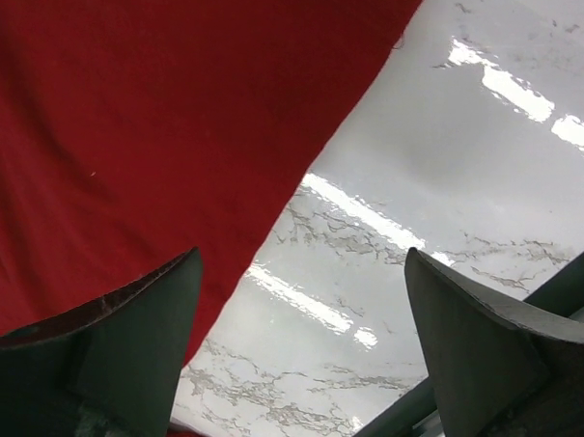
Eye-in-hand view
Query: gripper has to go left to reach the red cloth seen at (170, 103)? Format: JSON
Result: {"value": true}
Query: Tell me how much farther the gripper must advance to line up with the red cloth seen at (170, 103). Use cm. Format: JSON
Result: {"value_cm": 8.2}
